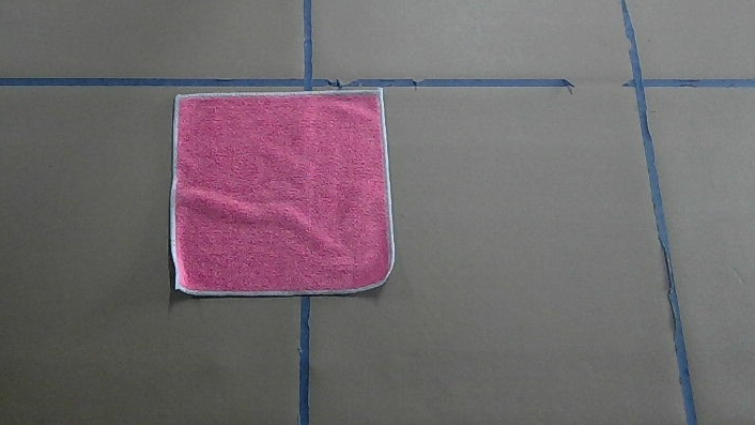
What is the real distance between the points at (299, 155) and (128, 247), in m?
0.216
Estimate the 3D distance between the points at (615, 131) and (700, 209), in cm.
12.8
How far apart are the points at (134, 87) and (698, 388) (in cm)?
70.7
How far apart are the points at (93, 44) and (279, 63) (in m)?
0.230
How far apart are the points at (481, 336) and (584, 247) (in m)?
0.156
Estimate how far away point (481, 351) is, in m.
0.789
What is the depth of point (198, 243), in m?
0.822
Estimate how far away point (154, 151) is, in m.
0.865
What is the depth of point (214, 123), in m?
0.874
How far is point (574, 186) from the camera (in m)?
0.856
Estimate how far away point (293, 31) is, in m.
0.925
